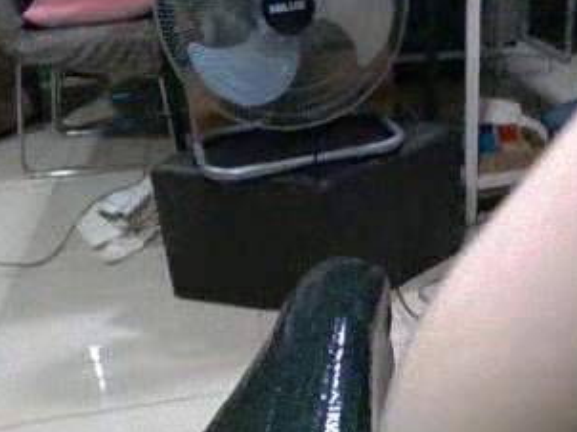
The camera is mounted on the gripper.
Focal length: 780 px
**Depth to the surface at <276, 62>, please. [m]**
That's 1.267 m.

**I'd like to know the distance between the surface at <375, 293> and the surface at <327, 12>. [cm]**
Just about 118.6 cm.

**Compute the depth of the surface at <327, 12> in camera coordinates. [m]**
Roughly 1.257 m from the viewpoint.

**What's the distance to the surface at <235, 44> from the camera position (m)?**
Somewhere near 1.263 m.

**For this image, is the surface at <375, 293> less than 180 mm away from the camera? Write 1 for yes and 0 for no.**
1

